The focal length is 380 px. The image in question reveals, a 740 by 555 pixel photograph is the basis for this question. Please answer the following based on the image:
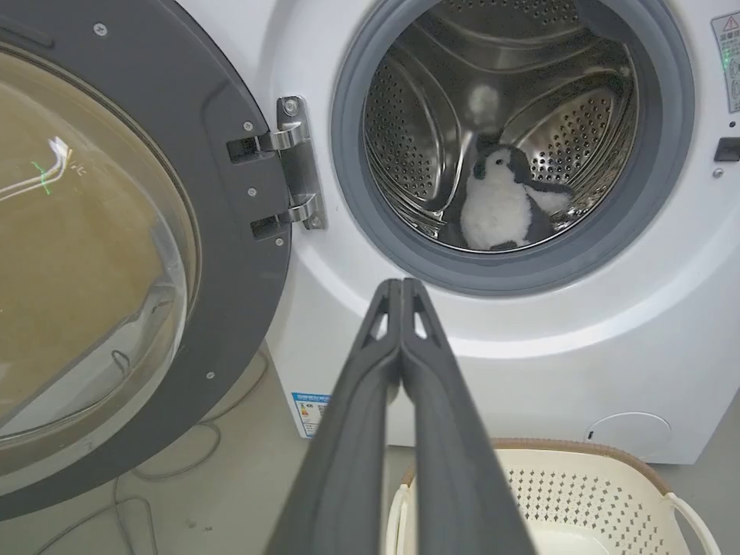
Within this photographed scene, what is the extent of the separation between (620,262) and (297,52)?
1.281 feet

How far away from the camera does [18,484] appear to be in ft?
0.899

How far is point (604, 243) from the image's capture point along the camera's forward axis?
370mm

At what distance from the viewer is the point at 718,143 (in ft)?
0.974

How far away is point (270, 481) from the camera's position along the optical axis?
24.59 inches

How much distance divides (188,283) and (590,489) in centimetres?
51.4

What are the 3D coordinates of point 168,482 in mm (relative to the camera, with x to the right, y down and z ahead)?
(-334, 342, 653)

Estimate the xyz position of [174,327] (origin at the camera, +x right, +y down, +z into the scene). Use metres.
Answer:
(-0.146, 0.038, 0.296)

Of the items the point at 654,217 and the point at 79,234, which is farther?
the point at 654,217

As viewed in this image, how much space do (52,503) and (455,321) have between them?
1.435 feet

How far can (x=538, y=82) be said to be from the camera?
2.086 feet

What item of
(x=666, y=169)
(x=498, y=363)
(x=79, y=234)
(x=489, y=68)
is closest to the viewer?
(x=79, y=234)

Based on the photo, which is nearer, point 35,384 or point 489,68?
point 35,384

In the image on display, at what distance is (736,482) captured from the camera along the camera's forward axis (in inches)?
18.98

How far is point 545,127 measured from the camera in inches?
26.78

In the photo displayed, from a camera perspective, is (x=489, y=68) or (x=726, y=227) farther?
(x=489, y=68)

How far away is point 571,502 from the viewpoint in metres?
0.460

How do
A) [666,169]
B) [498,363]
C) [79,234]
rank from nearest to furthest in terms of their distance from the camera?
[79,234] → [666,169] → [498,363]

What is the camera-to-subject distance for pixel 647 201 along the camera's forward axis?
337mm

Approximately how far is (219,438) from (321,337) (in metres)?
0.366

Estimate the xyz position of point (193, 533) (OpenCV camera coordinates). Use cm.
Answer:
(-25.9, 37.8, 57.3)

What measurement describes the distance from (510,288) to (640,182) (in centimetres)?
17.2

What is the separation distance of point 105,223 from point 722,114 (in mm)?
483
